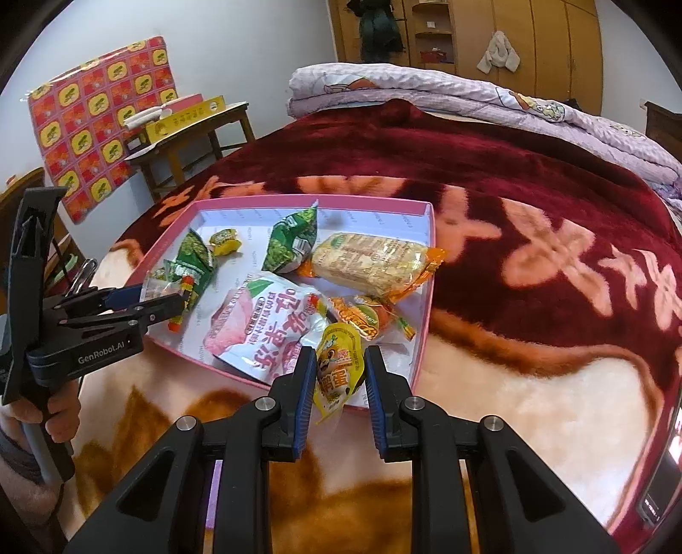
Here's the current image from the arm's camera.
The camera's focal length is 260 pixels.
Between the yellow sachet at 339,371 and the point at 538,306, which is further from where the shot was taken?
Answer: The point at 538,306.
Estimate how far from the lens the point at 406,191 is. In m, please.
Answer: ~0.254 meters.
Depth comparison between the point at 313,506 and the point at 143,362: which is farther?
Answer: The point at 143,362.
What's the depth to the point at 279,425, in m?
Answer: ~0.072 meters.
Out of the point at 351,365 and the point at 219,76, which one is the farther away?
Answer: The point at 219,76.
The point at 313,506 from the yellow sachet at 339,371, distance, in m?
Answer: ~0.091 meters.
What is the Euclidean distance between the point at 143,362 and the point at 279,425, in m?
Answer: ~0.201 meters.
